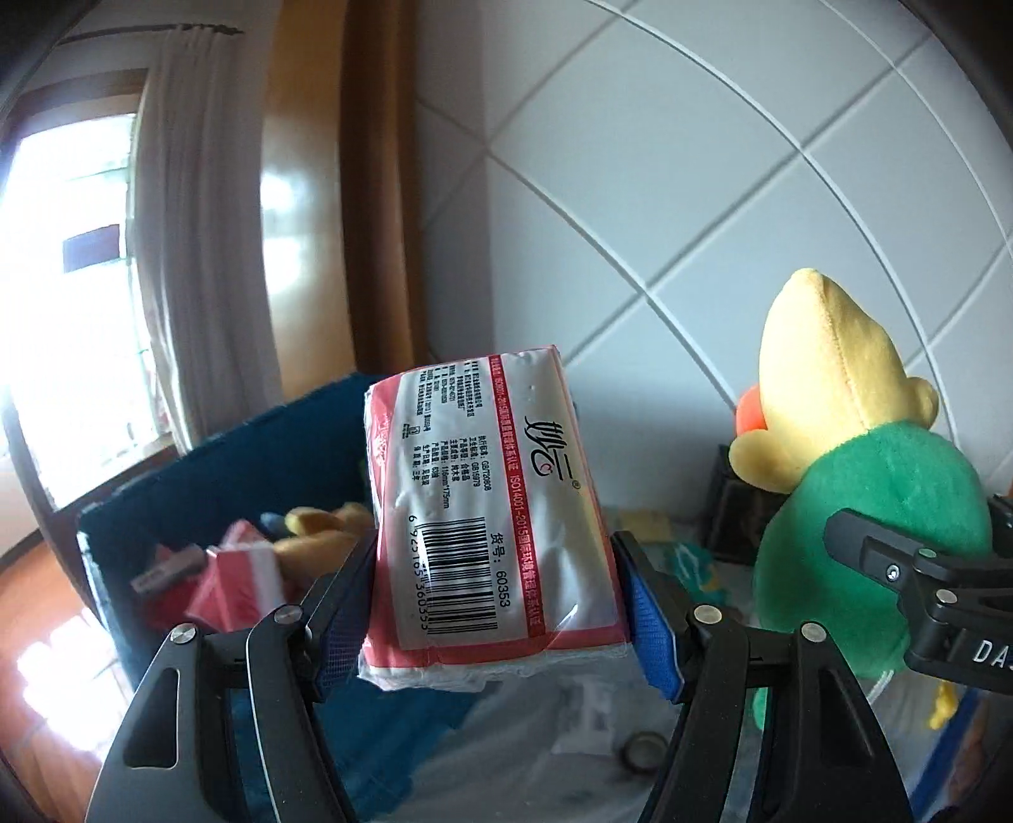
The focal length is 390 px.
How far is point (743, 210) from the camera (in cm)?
48.1
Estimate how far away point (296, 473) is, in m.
0.56
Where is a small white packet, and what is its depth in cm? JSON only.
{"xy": [497, 578], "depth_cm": 9.3}
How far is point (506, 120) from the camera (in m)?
0.58
